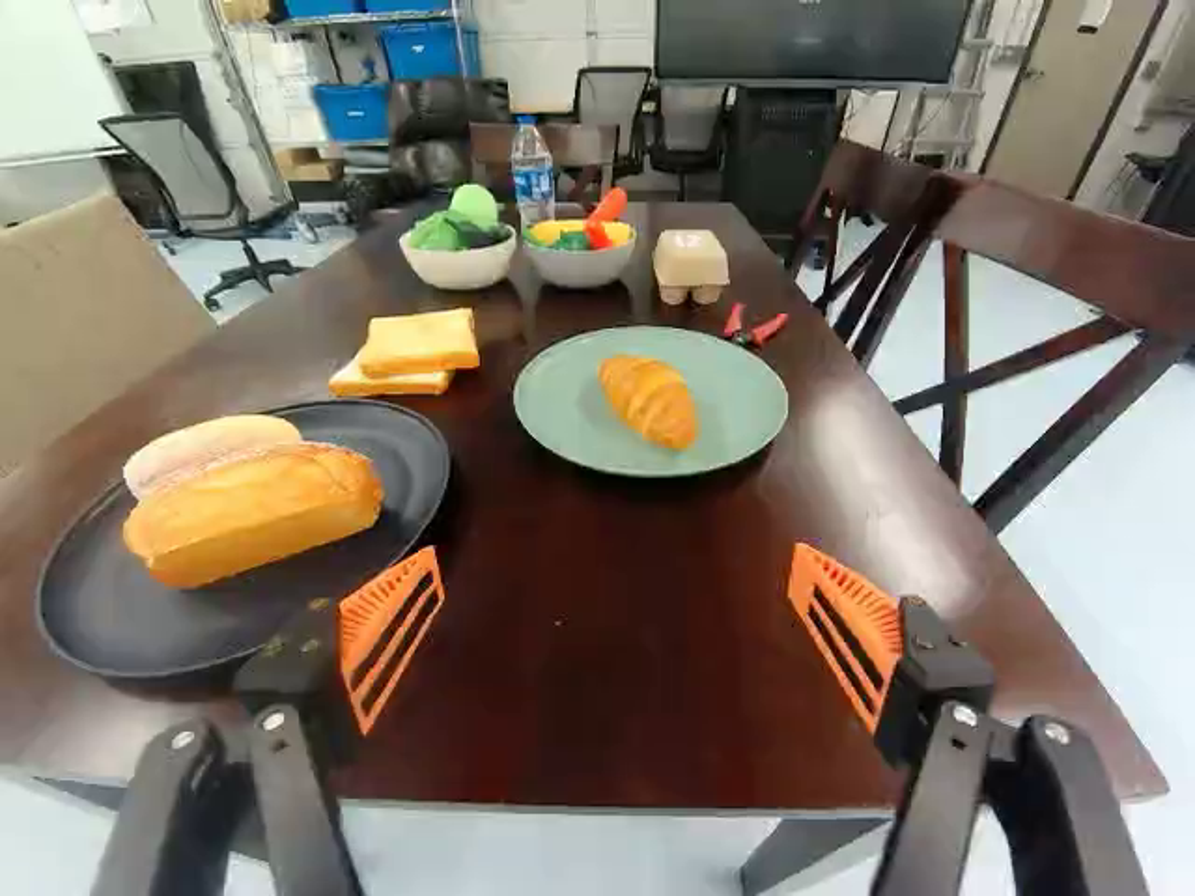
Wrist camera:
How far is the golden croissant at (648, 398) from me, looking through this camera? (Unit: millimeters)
381 millimeters or so.
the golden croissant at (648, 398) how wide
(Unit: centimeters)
6.4 centimeters
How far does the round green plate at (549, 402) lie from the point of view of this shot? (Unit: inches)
That's 16.9 inches.
